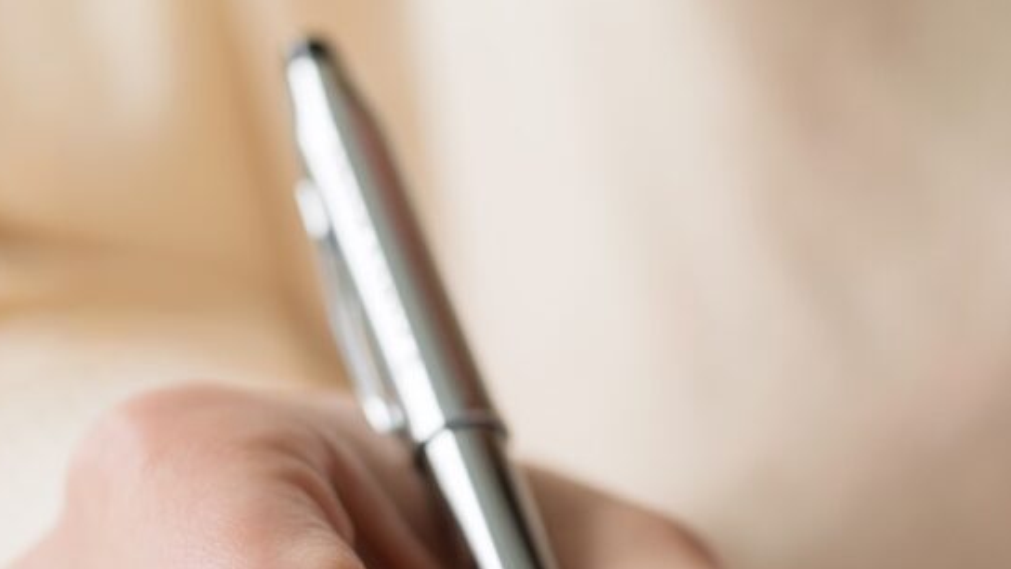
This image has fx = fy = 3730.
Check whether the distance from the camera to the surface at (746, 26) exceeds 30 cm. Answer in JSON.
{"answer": true}
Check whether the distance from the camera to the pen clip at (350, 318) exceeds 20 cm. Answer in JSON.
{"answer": true}
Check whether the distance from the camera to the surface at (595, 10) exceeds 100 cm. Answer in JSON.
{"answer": false}
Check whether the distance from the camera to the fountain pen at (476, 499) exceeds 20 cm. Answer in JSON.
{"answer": true}
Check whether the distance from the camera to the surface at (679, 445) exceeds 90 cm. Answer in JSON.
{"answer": false}
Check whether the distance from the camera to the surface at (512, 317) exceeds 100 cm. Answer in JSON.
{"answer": false}
